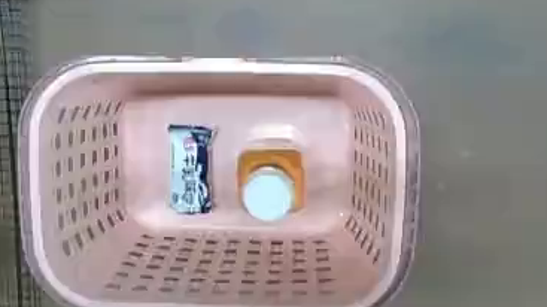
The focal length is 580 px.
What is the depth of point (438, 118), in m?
0.59
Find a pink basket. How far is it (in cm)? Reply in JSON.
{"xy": [215, 270], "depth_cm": 52.1}
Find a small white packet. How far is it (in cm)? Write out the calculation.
Pixel: (190, 170)
Edge pixels: (191, 125), (191, 213)
Size in the image = 213 − 125 = 88 px
Real size ≈ 8.9 cm
Depth = focal length × real size ÷ size in the image = 580 × 8.9 ÷ 88 = 58.7 cm
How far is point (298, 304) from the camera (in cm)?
45.0
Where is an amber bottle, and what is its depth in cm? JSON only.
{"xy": [270, 188], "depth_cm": 43.7}
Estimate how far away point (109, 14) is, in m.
0.59
